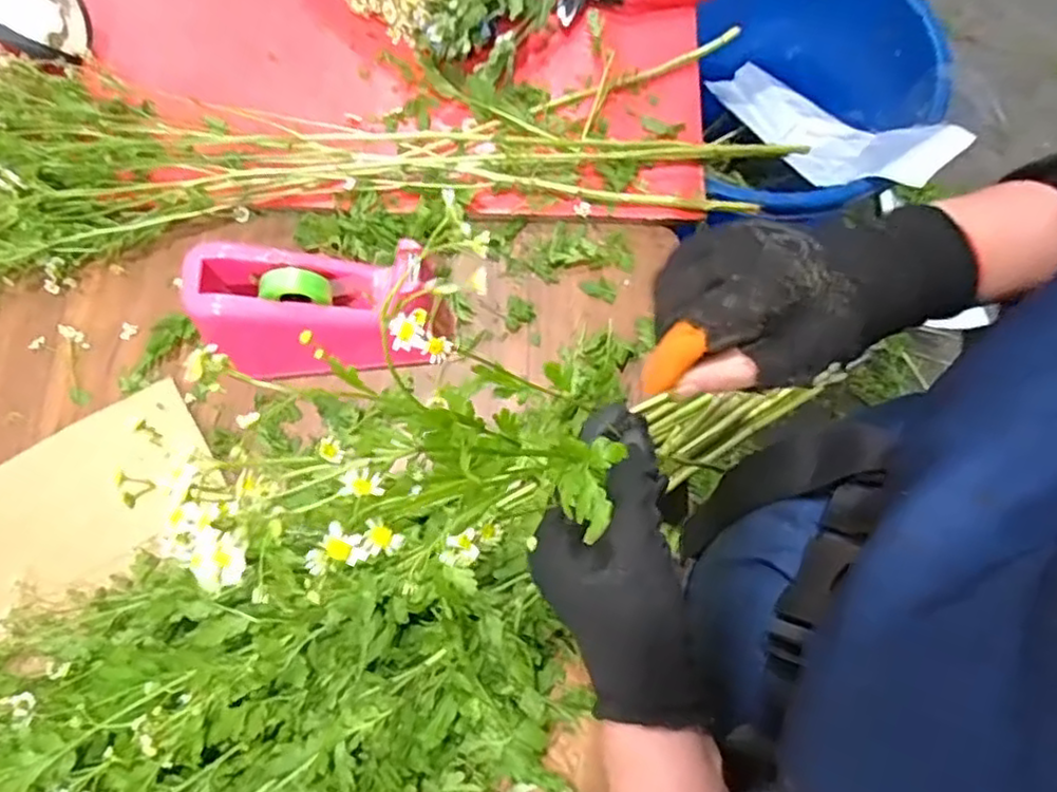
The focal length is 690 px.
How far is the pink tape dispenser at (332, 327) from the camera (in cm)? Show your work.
Edges: (182, 308), (431, 307)
Physical span ≈ 20.6 cm
Span in pixels = √((431 − 182)² + (308 − 307)²) = 249 px
Depth = focal length × physical span ÷ span in pixels = 690 × 20.6 ÷ 249 = 57.1 cm
